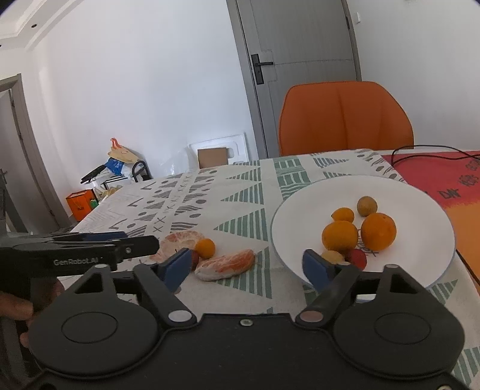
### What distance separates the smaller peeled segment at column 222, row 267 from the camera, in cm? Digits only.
23

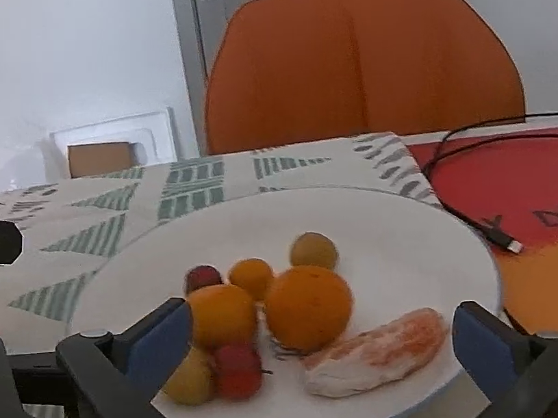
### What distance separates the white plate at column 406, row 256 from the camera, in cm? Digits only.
27

